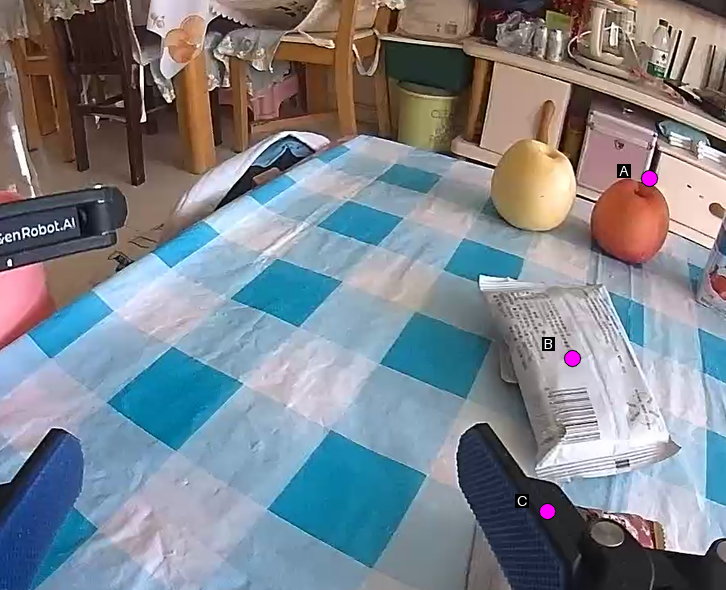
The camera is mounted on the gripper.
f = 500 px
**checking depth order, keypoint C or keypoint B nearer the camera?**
Keypoint C.

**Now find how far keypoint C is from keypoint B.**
8.0 in.

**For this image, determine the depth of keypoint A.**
50.2 in.

